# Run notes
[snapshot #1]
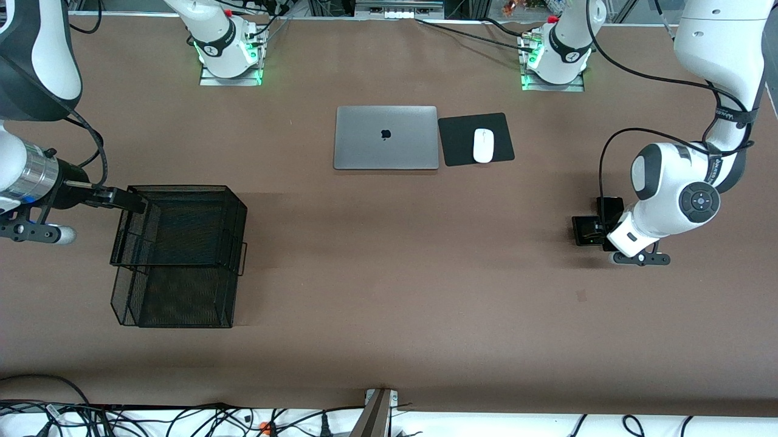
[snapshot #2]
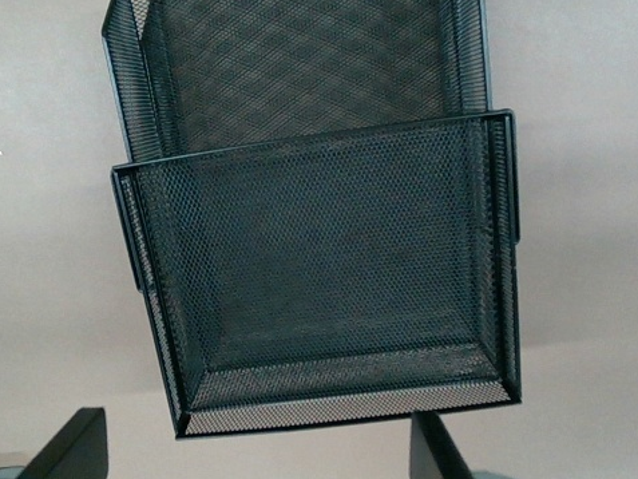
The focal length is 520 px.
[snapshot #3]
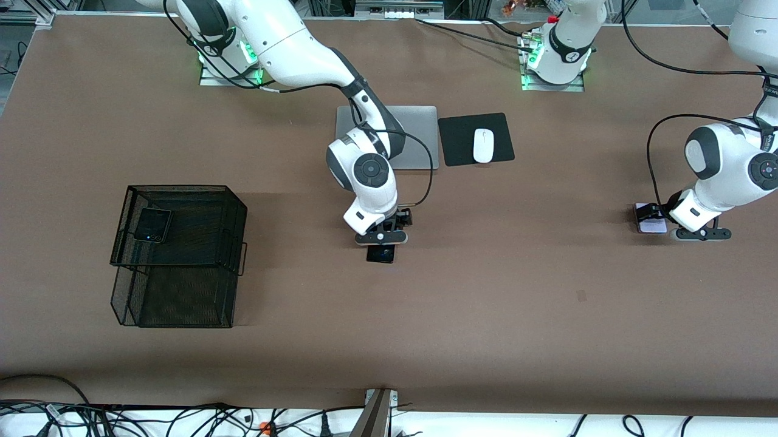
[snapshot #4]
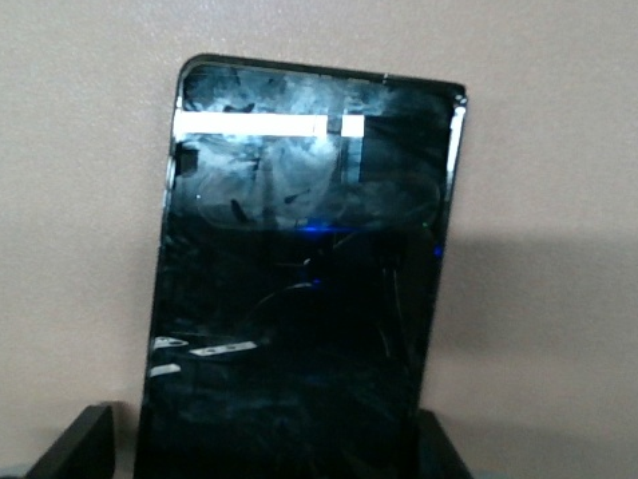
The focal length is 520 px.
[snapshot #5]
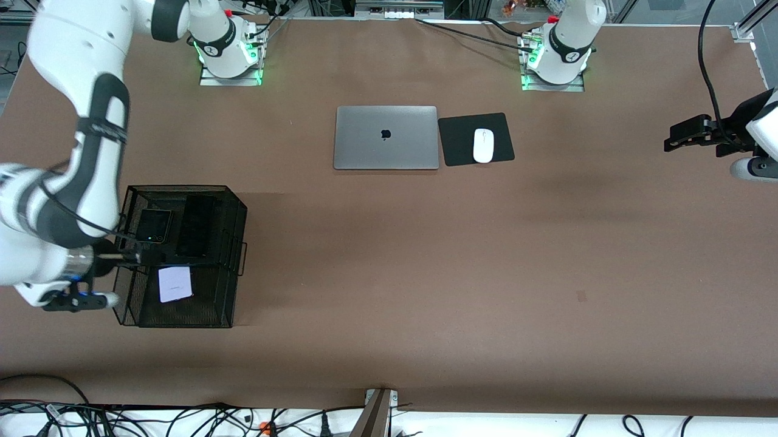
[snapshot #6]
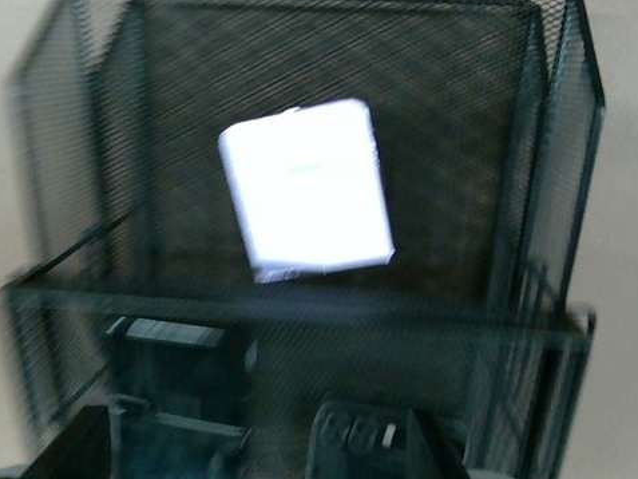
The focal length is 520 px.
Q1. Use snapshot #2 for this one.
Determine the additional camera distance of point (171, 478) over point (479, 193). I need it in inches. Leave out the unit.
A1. 6.6

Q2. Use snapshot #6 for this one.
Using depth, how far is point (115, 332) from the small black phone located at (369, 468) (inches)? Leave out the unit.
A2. 5.9

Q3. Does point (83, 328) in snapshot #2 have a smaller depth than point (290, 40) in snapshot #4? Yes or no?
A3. no

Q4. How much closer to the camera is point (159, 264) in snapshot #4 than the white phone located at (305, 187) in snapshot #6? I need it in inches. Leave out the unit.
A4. 5.8

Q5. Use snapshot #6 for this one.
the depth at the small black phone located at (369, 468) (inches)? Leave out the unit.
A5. 9.9

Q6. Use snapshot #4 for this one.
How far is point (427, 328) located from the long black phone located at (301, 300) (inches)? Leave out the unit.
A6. 1.3

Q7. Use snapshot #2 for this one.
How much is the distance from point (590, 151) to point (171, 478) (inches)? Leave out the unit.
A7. 20.8

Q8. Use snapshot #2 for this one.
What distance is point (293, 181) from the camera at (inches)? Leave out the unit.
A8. 18.5

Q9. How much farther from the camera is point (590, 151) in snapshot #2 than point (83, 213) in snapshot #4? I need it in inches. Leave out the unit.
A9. 12.8

